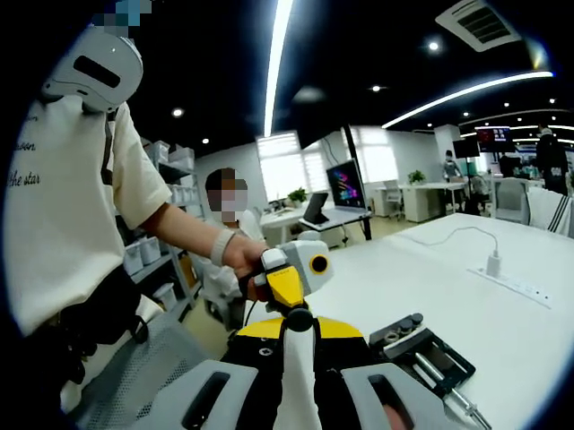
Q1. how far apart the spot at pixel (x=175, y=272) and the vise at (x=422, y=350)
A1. Roughly 2.12 m.

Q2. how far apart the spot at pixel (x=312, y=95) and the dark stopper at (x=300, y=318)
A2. Roughly 1.17 m.

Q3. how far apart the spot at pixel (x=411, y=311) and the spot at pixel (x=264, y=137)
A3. Roughly 4.73 m.

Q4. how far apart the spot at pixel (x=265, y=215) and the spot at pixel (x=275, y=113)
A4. Roughly 2.07 m.

